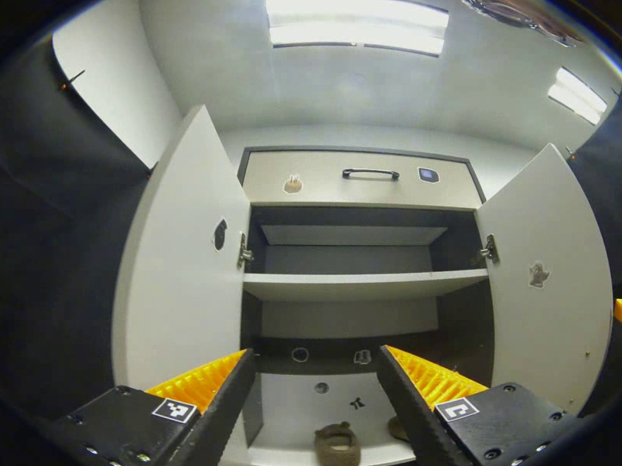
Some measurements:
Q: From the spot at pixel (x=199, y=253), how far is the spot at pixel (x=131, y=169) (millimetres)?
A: 883
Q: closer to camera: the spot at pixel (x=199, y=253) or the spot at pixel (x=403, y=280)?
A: spot at pixel (x=199, y=253)
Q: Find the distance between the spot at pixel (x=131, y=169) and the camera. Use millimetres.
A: 788
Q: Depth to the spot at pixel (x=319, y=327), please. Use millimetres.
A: 578
